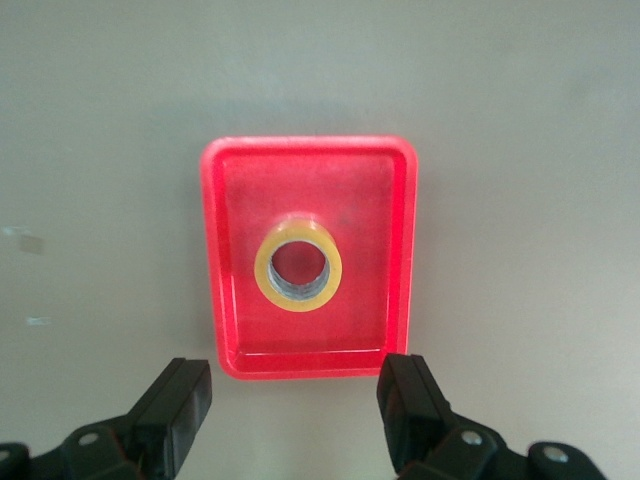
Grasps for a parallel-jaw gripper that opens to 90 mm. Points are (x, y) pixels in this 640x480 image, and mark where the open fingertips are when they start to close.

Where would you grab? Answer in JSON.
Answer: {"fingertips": [[249, 261], [281, 262]]}

